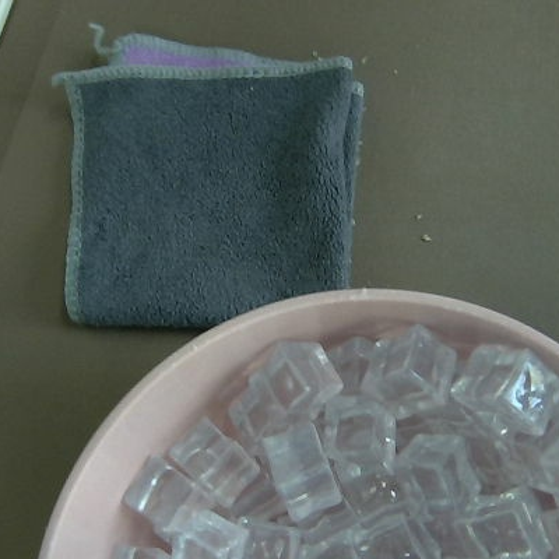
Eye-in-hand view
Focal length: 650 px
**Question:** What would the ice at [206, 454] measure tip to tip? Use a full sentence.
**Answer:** At full length, the ice at [206, 454] measures close to 1.2 inches.

